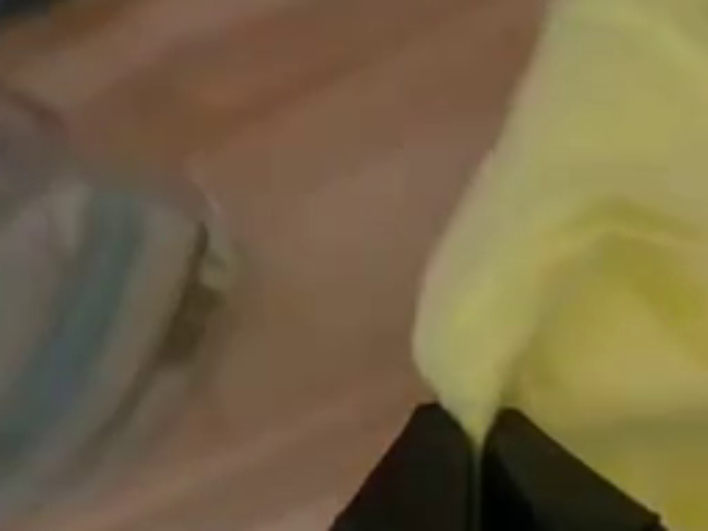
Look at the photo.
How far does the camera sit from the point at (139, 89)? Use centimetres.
28.7 centimetres
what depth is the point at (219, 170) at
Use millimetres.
280 millimetres
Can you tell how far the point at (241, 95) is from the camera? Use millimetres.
280 millimetres
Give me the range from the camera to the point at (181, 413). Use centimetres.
27.4 centimetres
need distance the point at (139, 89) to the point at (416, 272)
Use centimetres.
10.5 centimetres
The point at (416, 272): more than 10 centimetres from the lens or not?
Yes
